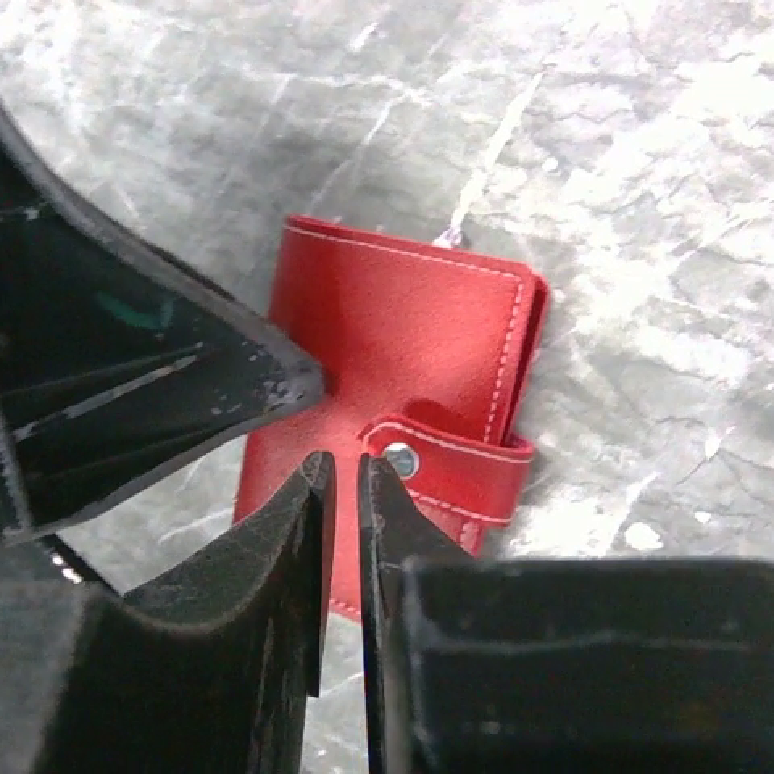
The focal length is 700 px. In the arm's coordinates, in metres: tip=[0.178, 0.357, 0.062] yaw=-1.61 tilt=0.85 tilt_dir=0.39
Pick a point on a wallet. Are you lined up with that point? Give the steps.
Wallet: pixel (415, 315)
Where the gripper would land, going straight down: (412, 441)
Gap right in the image ≈ 0.001 m
Gap up in the image ≈ 0.032 m
Image right, in the arm's axes = (cos(yaw), sin(yaw)) = (cos(-1.61), sin(-1.61)) = (-0.039, -0.999)
Image up, in the arm's axes = (-sin(yaw), cos(yaw)) = (0.999, -0.039)
Move = gap right * image right + gap up * image up = 0.001 * (-0.039, -0.999) + 0.032 * (0.999, -0.039) = (0.032, -0.002) m
Goal = tip + move = (0.178, 0.357) + (0.032, -0.002) = (0.210, 0.355) m
Length of the move = sqrt(0.032^2 + (-0.002)^2) = 0.032 m
Lined up (within 0.02 m)? 0.032 >= 0.02, so no
